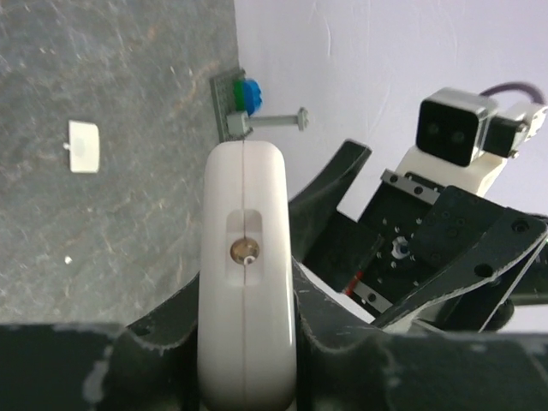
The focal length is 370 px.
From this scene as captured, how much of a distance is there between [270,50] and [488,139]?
561mm

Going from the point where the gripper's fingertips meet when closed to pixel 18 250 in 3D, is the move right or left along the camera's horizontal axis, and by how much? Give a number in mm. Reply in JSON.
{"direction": "left", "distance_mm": 209}

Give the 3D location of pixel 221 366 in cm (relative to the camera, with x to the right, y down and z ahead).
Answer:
(-0.9, 2.8, 6.4)

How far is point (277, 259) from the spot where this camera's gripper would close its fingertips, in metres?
0.082

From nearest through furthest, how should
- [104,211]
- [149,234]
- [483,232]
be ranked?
[483,232]
[104,211]
[149,234]

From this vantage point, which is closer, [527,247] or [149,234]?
[527,247]

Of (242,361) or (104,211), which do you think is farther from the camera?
(104,211)

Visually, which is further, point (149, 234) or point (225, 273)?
point (149, 234)

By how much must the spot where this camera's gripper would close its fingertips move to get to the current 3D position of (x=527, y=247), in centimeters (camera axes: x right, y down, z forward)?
(13.9, 0.2, 4.5)

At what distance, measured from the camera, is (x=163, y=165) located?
1.622 ft

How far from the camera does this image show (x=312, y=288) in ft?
0.338

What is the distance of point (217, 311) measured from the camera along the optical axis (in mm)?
66

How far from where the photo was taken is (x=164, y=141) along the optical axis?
492 millimetres

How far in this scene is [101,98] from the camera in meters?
0.381

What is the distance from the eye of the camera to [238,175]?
75 mm

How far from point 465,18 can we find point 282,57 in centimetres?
31.3

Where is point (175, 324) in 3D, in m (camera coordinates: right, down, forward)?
(-0.021, 0.025, 0.076)

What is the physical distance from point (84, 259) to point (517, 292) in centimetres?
38.6

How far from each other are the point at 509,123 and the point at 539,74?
49.2 centimetres

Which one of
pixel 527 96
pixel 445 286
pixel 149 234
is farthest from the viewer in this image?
pixel 527 96

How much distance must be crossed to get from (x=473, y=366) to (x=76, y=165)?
15.31 inches

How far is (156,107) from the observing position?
1.546ft

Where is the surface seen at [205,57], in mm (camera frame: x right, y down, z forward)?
(-109, -236, 583)

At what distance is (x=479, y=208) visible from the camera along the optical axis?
228mm

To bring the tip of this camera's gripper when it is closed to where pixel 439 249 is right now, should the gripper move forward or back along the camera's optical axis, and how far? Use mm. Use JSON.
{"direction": "forward", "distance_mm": 84}

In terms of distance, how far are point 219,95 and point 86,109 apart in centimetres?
28.9

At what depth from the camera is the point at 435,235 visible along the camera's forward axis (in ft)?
0.776
